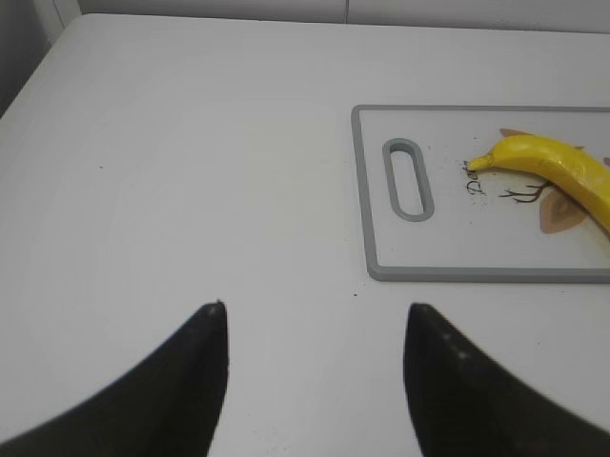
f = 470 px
What lateral offset separates the board at (367, 189) from the gripper's fingertips?
A) 5 cm to the left B) 5 cm to the right
B

Quick one: depth of the board at (367, 189)?
A) 83 cm B) 153 cm C) 45 cm D) 282 cm
C

